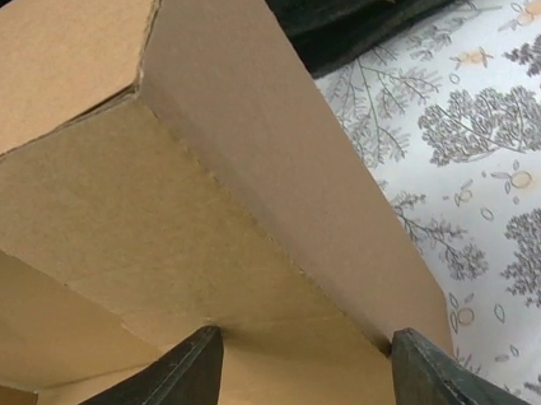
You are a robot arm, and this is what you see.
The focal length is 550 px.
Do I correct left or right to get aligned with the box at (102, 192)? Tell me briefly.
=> The box? left.
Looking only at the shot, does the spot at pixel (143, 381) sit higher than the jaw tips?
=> No.
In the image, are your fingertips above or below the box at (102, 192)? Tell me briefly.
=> The fingertips appear below the box at (102, 192) in the image.
